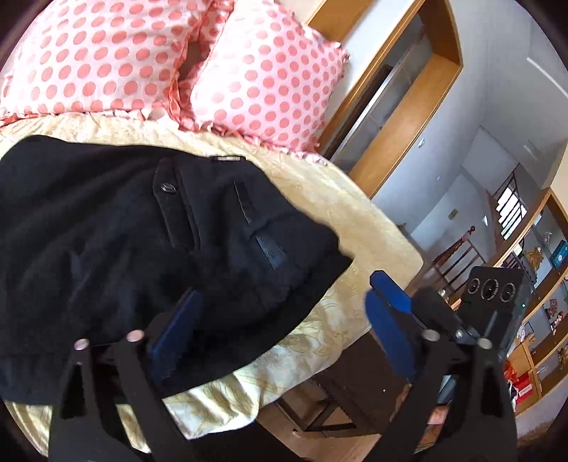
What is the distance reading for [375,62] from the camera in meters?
0.66

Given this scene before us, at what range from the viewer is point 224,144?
396 millimetres

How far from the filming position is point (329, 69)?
47.3 centimetres

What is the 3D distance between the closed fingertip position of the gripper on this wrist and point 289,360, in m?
0.06

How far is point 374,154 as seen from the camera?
1.63 m

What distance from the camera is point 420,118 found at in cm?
131.1

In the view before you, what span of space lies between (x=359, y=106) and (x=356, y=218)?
1256mm

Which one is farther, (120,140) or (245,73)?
(245,73)

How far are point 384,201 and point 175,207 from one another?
6.852ft

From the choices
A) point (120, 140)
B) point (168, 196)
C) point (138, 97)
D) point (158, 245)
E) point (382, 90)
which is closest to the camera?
point (158, 245)

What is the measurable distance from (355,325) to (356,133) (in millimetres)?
1558

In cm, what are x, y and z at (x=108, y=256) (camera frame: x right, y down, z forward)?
(-11.3, 1.6, 10.7)

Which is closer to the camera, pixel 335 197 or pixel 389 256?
pixel 389 256

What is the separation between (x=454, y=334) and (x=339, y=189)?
0.49 meters

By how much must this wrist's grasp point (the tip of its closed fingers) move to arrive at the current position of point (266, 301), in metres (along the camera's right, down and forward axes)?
(-0.012, 0.014, 0.016)

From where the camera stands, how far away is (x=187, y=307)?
0.09 metres

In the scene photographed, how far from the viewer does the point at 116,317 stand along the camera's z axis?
0.09 m

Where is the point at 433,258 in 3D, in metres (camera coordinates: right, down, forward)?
(3.027, 0.547, 3.637)

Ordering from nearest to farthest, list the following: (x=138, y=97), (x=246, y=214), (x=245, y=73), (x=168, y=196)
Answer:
(x=168, y=196)
(x=246, y=214)
(x=138, y=97)
(x=245, y=73)

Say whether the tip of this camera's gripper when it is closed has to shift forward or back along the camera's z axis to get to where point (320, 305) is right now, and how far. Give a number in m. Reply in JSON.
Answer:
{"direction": "forward", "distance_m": 0.073}

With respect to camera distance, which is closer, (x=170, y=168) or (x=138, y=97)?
(x=170, y=168)

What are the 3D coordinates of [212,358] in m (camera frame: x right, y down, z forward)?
(-0.041, 0.072, 0.105)

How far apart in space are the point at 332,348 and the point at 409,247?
466 mm

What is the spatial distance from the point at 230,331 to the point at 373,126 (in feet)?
5.88

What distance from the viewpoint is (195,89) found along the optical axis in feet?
1.26

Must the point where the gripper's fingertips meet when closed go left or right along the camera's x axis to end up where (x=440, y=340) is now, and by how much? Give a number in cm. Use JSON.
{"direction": "right", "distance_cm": 5.8}

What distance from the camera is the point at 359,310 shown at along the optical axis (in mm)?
231
